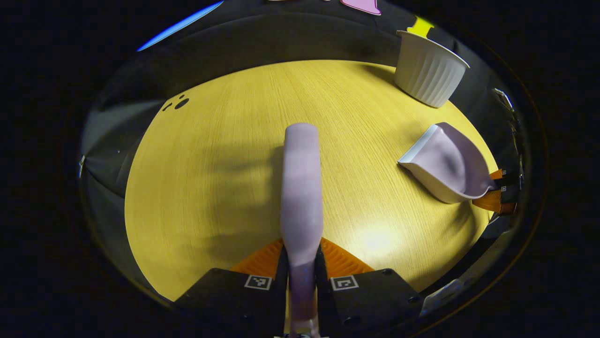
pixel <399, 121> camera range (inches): 9
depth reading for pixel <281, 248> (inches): 4
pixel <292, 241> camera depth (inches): 4
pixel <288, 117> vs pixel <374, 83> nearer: pixel <288, 117>
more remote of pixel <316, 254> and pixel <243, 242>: pixel <243, 242>
